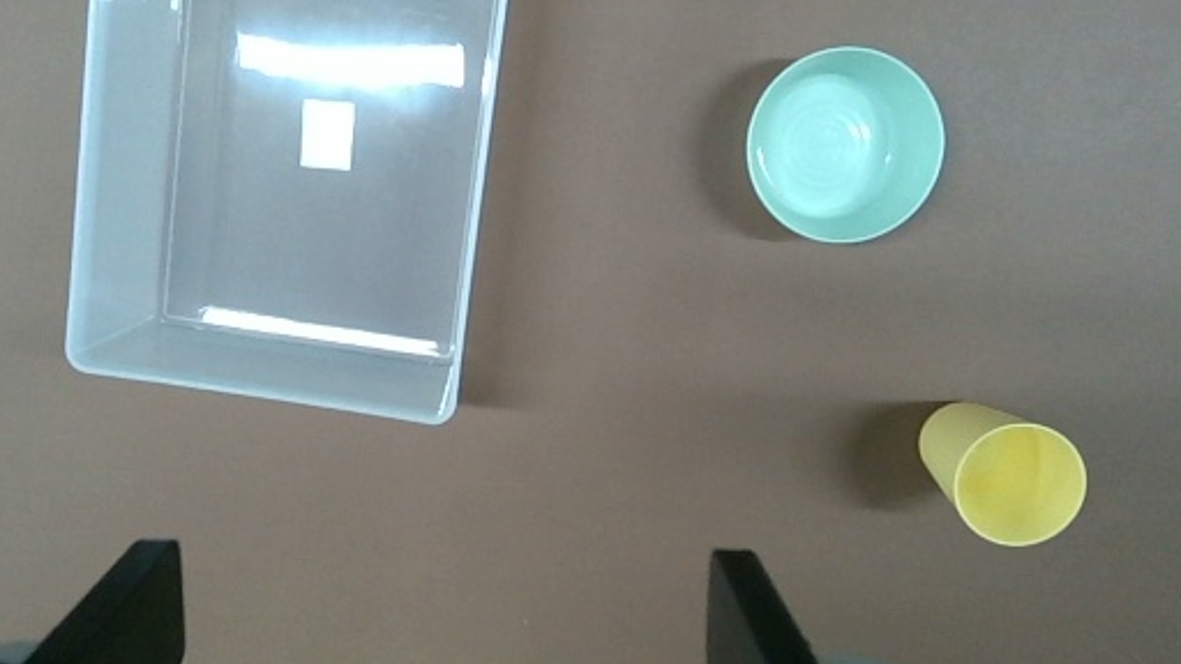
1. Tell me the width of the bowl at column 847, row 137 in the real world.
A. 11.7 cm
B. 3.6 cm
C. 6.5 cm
A
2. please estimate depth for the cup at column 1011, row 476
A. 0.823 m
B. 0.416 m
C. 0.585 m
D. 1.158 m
C
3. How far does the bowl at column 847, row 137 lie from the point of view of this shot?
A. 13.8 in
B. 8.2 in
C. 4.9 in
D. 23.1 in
D
